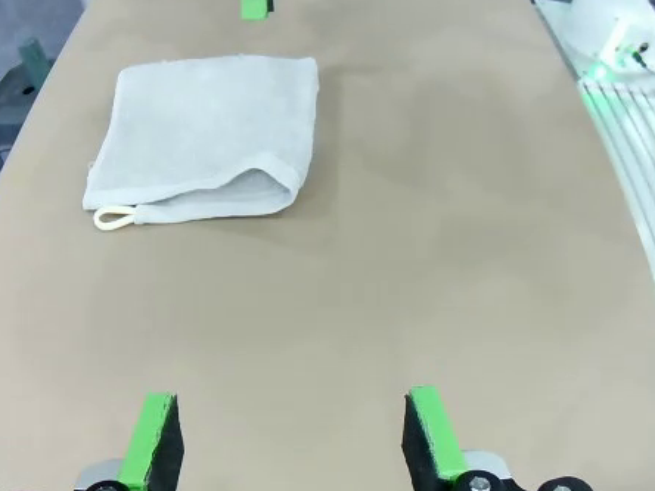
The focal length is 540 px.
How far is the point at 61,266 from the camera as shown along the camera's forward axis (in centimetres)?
39.8

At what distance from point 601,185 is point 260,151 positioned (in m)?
0.315

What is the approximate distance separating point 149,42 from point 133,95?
0.332ft

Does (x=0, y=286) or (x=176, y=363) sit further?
(x=0, y=286)

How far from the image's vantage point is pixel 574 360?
35.8cm

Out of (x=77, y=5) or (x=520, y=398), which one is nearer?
(x=520, y=398)

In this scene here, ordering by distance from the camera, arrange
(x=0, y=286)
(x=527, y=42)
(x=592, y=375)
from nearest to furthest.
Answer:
1. (x=592, y=375)
2. (x=0, y=286)
3. (x=527, y=42)

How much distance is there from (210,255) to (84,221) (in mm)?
121

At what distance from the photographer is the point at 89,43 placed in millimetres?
579

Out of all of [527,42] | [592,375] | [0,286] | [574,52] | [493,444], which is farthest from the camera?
[574,52]

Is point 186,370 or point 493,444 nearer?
point 493,444

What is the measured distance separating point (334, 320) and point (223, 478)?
133mm

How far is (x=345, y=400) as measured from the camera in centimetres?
34.3

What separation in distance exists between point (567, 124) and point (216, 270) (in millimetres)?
371

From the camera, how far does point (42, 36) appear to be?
214.4 cm

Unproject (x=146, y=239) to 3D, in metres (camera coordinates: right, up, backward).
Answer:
(-0.144, 0.006, -0.413)

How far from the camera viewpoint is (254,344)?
365 millimetres

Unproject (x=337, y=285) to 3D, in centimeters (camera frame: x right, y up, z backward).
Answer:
(0.7, -2.9, -39.2)

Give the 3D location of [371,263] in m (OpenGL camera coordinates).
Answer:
(0.033, -0.013, -0.402)

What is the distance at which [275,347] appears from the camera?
36.3 cm

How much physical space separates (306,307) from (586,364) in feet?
0.695

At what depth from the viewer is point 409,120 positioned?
0.492 meters

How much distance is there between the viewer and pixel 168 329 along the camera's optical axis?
1.212ft
